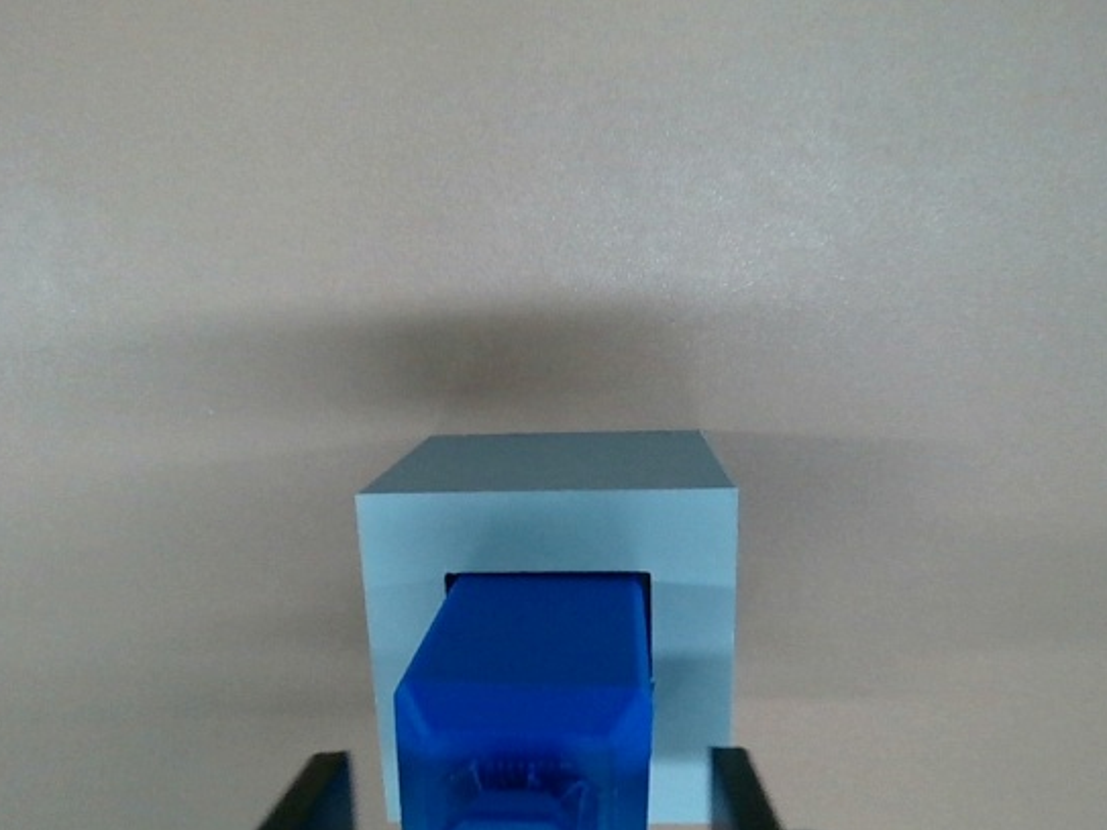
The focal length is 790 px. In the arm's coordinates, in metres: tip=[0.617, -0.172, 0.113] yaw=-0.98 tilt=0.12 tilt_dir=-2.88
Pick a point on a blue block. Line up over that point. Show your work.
Blue block: at (524, 702)
Where the gripper would land: (536, 758)
Offset right in the picture ≈ 0.000 m
Offset up in the picture ≈ 0.019 m
Picture right, in the arm's axes = (cos(yaw), sin(yaw)) = (cos(-0.98), sin(-0.98)) = (0.557, -0.830)
Picture up, in the arm's axes = (-sin(yaw), cos(yaw)) = (0.830, 0.557)
Move = offset right × picture right + offset up × picture up = 0.000 × (0.557, -0.830) + 0.019 × (0.830, 0.557) = (0.016, 0.011) m
Goal = tip + move = (0.617, -0.172) + (0.016, 0.011) = (0.633, -0.161) m
Length of the move = √(0.016² + 0.011²) = 0.019 m
Lined up before moving (within 0.02 m)? 0.019 < 0.02, so yes
